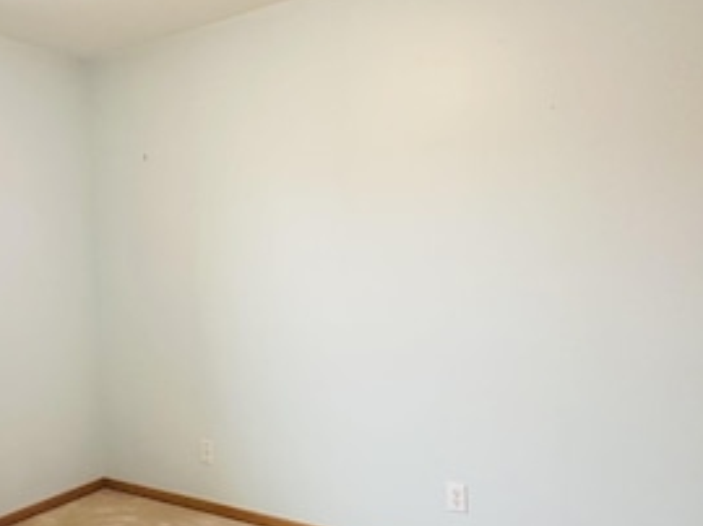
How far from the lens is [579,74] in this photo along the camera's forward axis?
2766 millimetres

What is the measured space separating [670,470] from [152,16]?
277 cm

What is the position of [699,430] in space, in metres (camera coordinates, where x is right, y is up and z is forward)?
(1.07, -0.56, 2.63)

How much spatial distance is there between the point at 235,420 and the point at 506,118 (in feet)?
5.94

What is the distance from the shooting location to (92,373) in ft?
12.0

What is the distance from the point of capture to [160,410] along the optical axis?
357 centimetres

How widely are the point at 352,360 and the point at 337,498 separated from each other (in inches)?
25.2

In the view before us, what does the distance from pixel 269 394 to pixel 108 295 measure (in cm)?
115

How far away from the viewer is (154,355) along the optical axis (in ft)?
11.7

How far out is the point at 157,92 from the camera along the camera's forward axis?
352 centimetres

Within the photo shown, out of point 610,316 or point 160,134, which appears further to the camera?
point 160,134

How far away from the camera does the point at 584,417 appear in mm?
2766

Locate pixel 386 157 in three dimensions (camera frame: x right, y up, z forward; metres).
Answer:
(0.10, 0.44, 3.05)

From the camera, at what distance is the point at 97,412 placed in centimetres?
370

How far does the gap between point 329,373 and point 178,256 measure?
102 cm

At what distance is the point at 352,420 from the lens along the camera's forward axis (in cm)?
312

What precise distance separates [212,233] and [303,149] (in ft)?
2.07

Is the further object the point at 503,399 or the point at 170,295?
the point at 170,295

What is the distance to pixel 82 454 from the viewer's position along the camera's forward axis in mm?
3568

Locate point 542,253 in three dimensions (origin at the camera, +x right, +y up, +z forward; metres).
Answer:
(0.64, 0.02, 2.82)

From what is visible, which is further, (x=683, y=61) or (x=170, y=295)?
(x=170, y=295)
